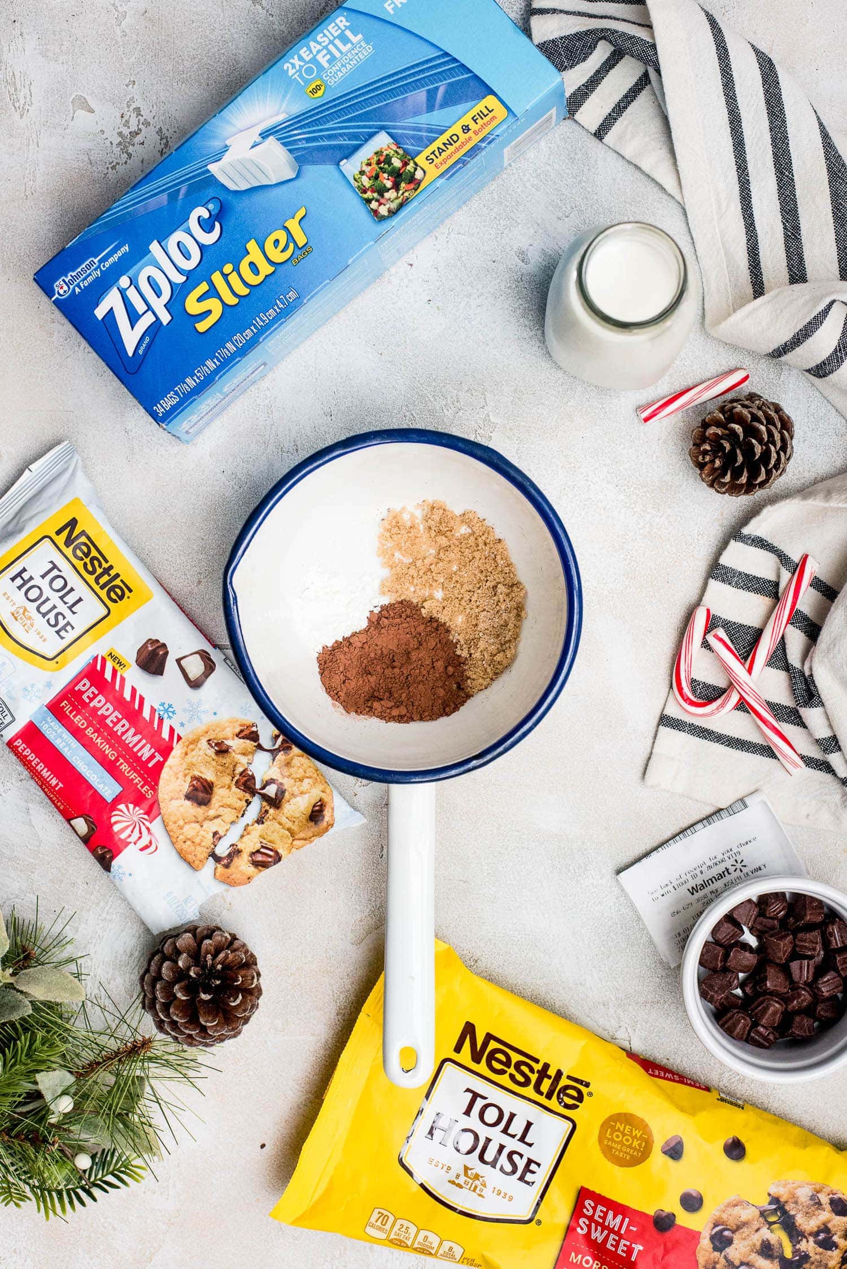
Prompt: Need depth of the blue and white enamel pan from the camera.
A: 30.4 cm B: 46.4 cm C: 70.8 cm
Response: B

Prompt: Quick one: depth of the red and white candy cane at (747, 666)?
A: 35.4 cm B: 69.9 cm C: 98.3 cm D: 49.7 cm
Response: D

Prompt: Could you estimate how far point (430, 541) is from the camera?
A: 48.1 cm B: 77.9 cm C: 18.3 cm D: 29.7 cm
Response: A

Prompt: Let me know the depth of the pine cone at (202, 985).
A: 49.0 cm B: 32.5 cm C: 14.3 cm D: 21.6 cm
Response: A

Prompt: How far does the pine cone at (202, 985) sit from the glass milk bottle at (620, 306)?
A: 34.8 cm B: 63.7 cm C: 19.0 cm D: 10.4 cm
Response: A

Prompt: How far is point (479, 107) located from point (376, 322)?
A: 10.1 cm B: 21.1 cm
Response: A

